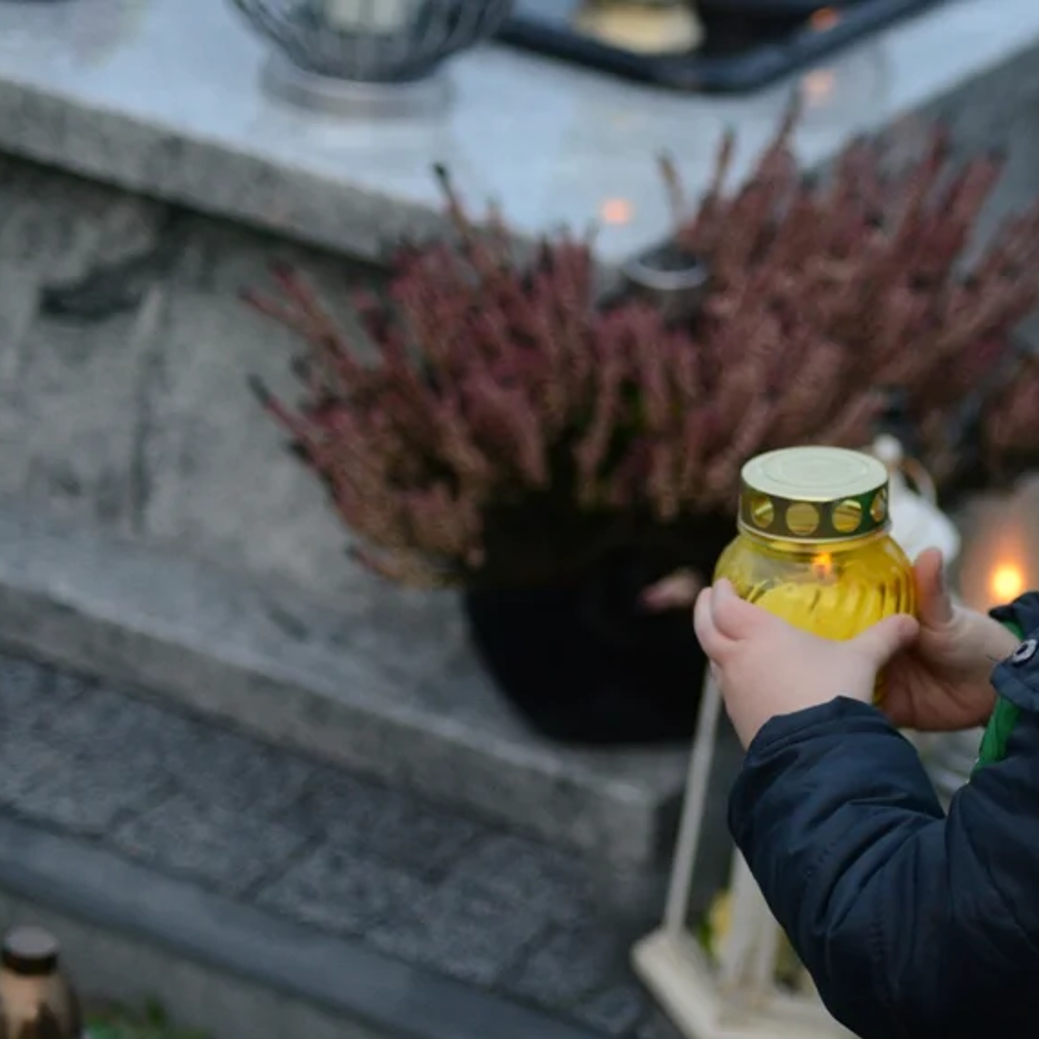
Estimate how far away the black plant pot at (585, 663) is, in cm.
341.6
